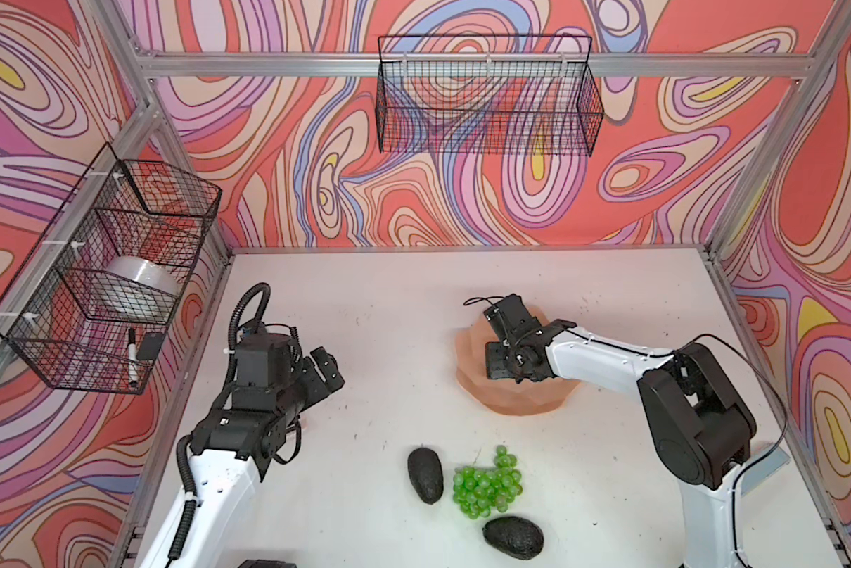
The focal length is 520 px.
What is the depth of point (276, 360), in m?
0.617
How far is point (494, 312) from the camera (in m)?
0.823
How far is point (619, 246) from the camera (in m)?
1.287
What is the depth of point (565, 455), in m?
0.917
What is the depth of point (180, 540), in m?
0.448
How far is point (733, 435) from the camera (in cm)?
55.9
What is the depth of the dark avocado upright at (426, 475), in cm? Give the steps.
Physical size ≈ 9.8 cm
Opposite edges: (419, 445), (434, 505)
Size in the image = √((434 - 419)² + (505 - 445)²) = 62 px
Distance from the camera = focal length · physical size / size in the image = 520 · 9.8 / 62 = 82.2 cm
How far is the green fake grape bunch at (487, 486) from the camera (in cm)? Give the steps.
Physical size ≈ 11.4 cm
Opposite edges: (457, 503), (517, 470)
Size in the image = √((517 - 457)² + (503 - 470)²) = 68 px
Distance from the camera = focal length · physical size / size in the image = 520 · 11.4 / 68 = 87.2 cm
